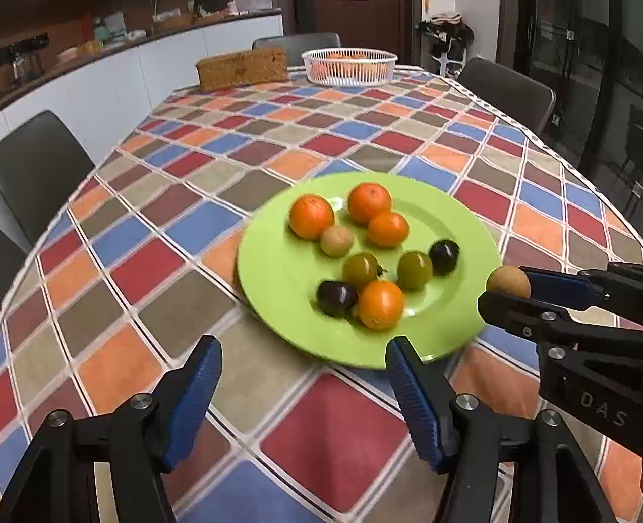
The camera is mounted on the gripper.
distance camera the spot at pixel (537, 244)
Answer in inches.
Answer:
10.4 inches.
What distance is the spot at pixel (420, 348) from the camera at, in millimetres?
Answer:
177 millimetres.
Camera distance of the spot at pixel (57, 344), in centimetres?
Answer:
19.4 centimetres.
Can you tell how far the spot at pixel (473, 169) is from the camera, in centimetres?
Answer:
36.6 centimetres.
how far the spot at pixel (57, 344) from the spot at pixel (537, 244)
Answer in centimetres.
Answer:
47.3 centimetres.
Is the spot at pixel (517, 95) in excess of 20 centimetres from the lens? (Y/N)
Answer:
Y.
